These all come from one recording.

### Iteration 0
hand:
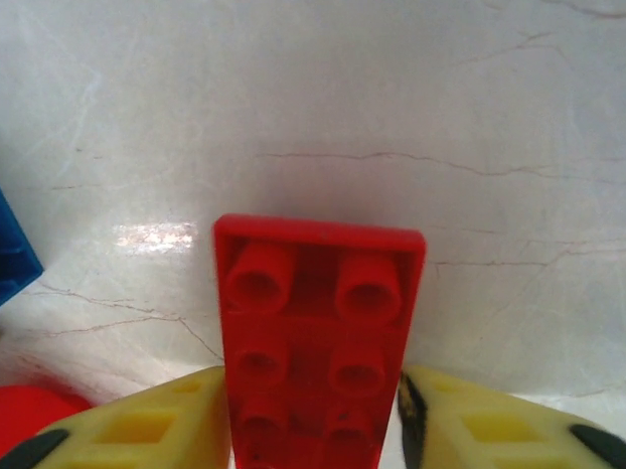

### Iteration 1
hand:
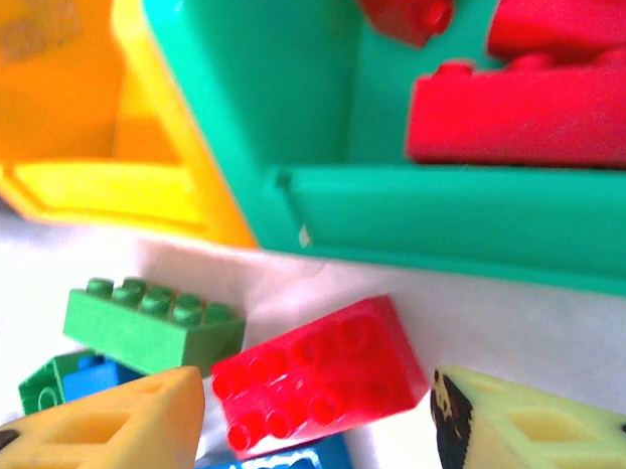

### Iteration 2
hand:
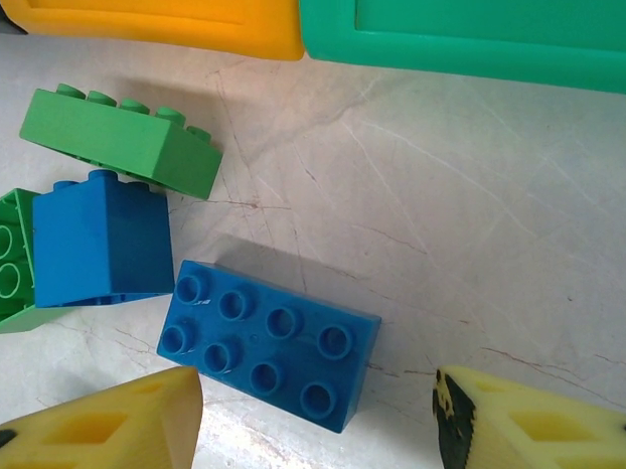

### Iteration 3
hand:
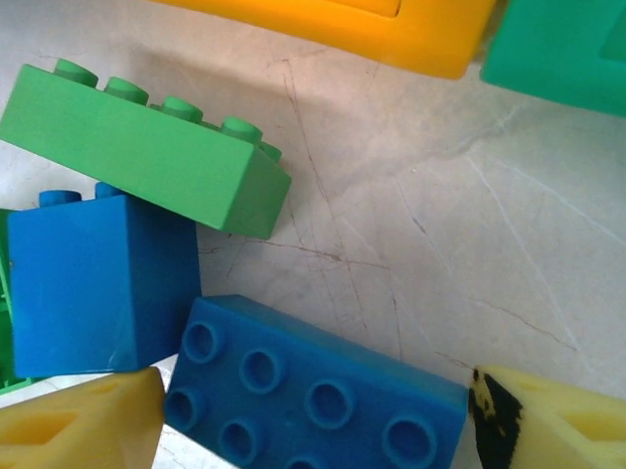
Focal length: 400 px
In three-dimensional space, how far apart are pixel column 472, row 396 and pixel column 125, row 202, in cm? 9.1
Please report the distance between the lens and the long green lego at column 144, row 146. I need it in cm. 8.5
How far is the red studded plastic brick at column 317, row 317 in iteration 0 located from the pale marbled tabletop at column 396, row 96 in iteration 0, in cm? 4.0
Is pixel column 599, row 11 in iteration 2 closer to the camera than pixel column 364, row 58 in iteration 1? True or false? True
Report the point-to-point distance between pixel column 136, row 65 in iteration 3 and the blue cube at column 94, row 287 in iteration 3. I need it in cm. 7.5
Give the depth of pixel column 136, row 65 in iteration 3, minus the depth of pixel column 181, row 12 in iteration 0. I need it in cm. 5.9
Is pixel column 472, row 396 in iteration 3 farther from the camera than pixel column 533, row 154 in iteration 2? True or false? False
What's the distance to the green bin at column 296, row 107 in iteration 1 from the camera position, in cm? 9.8
